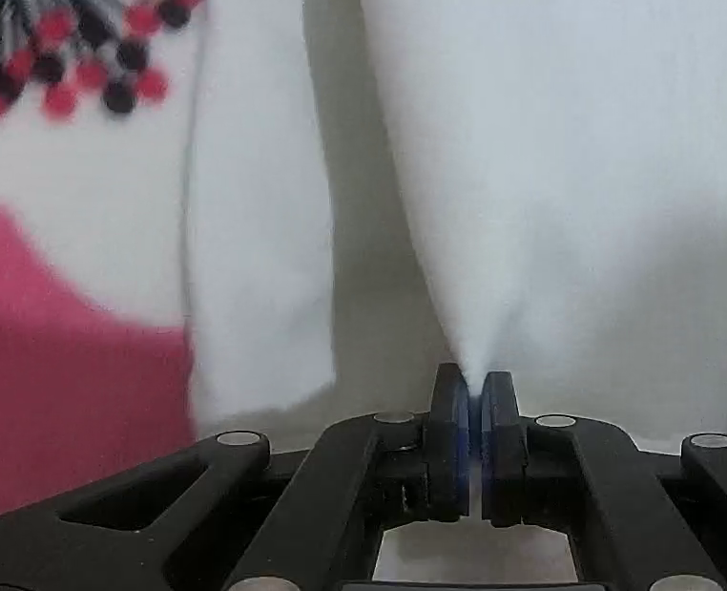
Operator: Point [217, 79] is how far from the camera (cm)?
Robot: Looks like 20.5 centimeters.
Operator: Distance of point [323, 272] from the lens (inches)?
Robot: Roughly 8.3 inches from the viewpoint.
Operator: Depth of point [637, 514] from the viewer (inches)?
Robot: Estimated at 2.9 inches.
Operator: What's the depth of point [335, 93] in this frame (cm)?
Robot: Roughly 21.3 centimeters.
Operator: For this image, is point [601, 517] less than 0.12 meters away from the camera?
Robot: yes
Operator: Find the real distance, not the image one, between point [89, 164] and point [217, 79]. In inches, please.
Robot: The distance is about 1.8 inches.
